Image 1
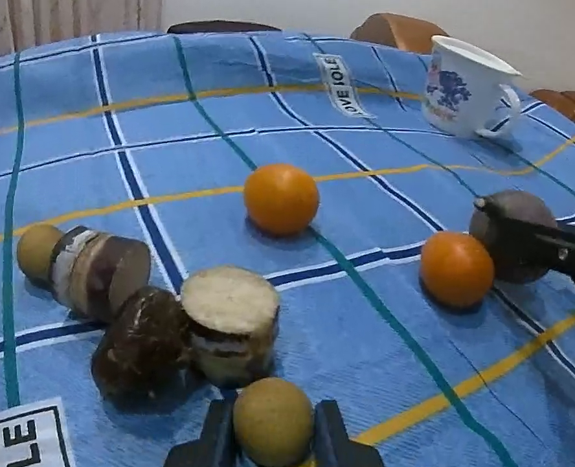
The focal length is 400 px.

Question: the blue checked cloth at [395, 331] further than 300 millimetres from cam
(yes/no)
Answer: No

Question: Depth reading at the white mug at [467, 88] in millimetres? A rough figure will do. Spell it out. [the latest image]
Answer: Three hundred sixty-five millimetres

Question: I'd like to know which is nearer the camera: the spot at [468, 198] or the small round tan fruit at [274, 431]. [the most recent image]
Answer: The small round tan fruit at [274, 431]

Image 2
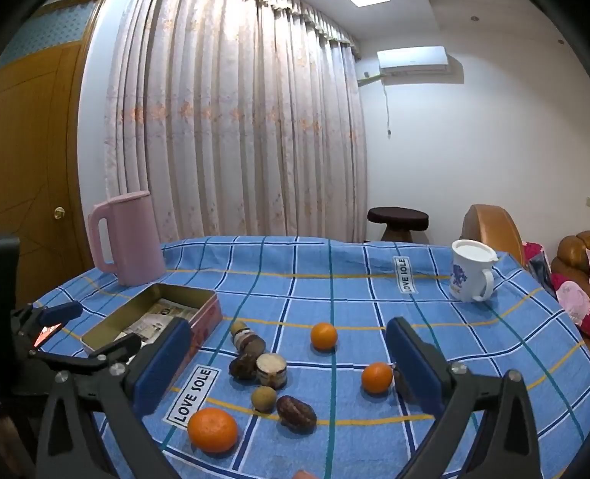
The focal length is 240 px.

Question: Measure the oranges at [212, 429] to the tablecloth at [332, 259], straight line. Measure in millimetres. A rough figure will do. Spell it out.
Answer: Three hundred ninety-six millimetres

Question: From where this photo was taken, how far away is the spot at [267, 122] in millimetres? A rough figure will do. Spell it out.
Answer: One thousand four hundred four millimetres

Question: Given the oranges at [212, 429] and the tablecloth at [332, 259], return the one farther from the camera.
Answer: The tablecloth

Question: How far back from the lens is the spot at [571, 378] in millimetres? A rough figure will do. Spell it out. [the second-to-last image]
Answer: One hundred forty-nine millimetres

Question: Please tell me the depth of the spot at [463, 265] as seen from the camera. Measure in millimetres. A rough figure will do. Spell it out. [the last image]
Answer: Three hundred thirty-seven millimetres

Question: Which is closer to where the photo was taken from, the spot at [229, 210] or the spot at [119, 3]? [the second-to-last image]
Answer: The spot at [229, 210]

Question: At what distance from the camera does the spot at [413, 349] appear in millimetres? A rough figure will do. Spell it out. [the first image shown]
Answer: One hundred fifty-three millimetres

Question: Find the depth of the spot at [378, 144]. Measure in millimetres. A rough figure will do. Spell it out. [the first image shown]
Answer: Three hundred twenty-one millimetres

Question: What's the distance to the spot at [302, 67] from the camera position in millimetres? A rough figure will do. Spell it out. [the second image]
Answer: One thousand five hundred sixty-six millimetres

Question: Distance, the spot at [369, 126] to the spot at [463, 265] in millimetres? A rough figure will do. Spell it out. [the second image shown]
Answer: Two thousand five hundred twenty-five millimetres

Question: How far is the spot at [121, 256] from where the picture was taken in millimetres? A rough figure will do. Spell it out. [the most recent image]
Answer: Four hundred thirty-four millimetres

